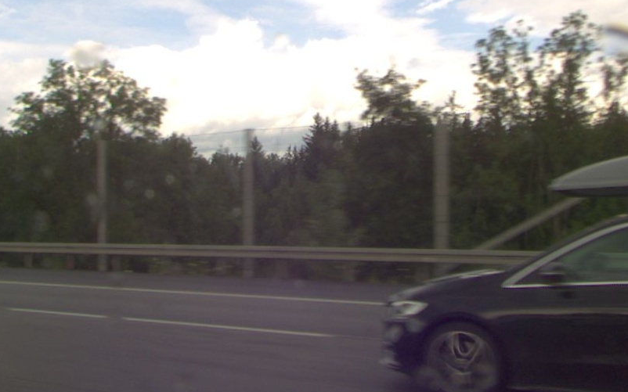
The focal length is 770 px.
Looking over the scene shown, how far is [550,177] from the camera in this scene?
181 ft

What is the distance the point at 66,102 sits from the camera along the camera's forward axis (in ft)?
184

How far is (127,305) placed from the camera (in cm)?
1317

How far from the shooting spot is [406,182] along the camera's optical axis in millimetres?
43393

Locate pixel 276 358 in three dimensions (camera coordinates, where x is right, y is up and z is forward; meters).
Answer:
(-0.40, -1.67, 8.20)

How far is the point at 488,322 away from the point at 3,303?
33.4ft

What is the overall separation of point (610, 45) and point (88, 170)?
36696mm

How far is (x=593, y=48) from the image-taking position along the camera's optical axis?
173ft

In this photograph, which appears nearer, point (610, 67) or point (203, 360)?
point (203, 360)

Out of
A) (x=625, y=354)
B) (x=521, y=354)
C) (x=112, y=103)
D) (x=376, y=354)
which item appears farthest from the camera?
(x=112, y=103)

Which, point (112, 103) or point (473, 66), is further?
point (473, 66)

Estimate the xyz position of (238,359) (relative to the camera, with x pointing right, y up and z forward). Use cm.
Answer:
(-80, -167, 808)

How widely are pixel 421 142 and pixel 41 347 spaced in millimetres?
35819

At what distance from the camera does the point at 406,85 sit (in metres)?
44.3

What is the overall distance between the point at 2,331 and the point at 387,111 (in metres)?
37.4

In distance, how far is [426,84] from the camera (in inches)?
1771

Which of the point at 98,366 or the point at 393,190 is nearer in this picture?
the point at 98,366

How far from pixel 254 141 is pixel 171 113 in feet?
121

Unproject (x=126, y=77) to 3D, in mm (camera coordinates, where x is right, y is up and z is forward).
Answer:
(-14876, 9054, 60184)

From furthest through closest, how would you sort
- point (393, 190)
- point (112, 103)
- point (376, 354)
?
point (112, 103), point (393, 190), point (376, 354)

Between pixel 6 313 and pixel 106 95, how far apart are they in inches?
1765

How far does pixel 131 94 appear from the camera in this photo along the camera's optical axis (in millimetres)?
60628

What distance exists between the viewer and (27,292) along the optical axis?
620 inches
